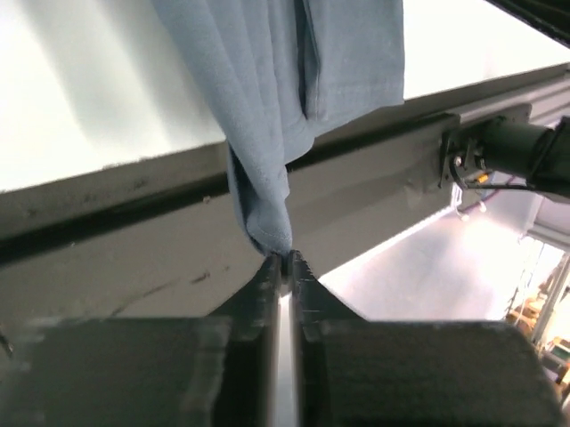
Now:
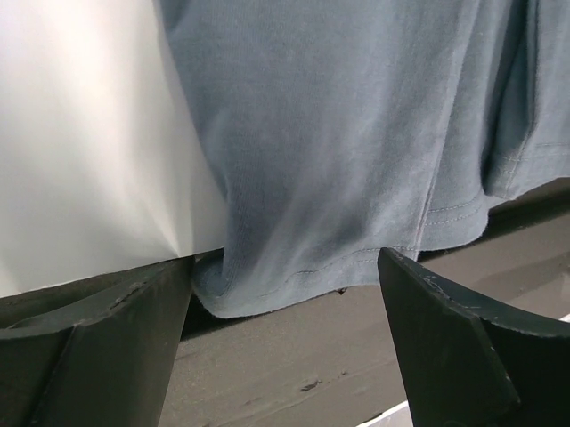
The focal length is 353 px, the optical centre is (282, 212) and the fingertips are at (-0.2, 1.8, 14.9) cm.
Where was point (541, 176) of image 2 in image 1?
[354, 107]
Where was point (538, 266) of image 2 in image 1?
[380, 181]
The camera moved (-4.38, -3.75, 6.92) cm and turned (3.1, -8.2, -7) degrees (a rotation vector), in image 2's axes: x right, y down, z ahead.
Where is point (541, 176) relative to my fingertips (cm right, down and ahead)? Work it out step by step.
Same point in image 1: (354, 107)
Lens distortion: small
Corrected for the turn = (354, 107) rotated by (-3.1, 8.2, 7) degrees = (419, 136)
Disparity in x = 419 - 541 = -122 px
Pixels from centre = 419 - 282 = 137 px
Depth = (focal length * move right - pixels from centre * move ahead) / disparity = (353 * (-4.38) - 137 * 6.92) / (-122) = (-1546.14 - 948.04) / (-122) = -2494.18 / (-122) = 20.4 cm
Right of the camera: about 15.2 cm
Down from the camera: about -2.1 cm
Offset = (right, down, depth) - fingertips = (15.2, -2.1, 20.4) - (-0.2, 1.8, 14.9) = (15.4, -3.9, 5.5) cm
Between the fingers? no
